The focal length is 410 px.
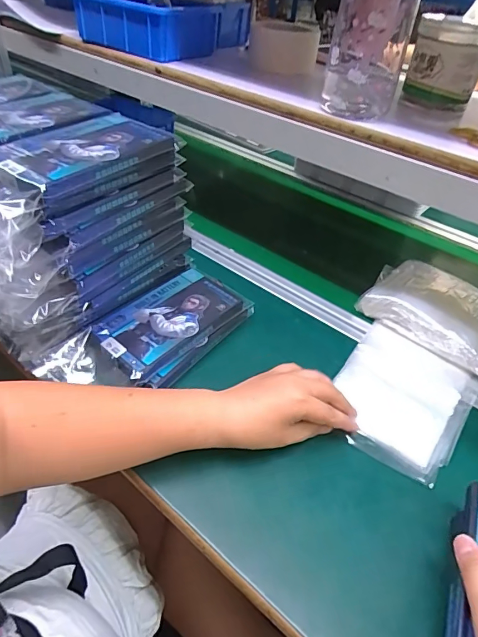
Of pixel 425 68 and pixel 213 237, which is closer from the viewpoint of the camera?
pixel 425 68

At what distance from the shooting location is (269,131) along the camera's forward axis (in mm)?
500

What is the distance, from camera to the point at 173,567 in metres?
0.550

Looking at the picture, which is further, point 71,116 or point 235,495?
point 71,116

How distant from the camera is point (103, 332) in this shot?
45.8 cm

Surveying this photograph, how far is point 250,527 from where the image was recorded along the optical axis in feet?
1.220

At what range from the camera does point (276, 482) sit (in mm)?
388

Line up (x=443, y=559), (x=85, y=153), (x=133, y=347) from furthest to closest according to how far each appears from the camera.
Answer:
(x=133, y=347) > (x=85, y=153) > (x=443, y=559)

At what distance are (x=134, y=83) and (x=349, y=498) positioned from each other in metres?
0.621

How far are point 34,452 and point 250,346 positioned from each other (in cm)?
26.6

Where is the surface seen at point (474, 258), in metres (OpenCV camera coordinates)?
(0.414, -0.107, 0.731)

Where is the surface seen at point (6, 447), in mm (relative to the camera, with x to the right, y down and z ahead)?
(-178, 98, 319)

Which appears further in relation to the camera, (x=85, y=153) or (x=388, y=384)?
(x=388, y=384)

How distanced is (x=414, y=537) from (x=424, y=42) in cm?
50.6

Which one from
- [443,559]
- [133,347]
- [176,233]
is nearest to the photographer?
[443,559]

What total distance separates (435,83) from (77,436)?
525 mm

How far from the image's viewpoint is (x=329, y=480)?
388 mm

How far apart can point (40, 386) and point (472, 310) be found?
0.496m

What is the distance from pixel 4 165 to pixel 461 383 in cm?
52.7

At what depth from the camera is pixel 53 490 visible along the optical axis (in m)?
0.530

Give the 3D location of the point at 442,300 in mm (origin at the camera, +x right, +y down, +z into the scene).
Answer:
(260, -24, 534)

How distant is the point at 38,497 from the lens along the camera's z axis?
0.534 metres

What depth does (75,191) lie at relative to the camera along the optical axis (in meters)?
0.371
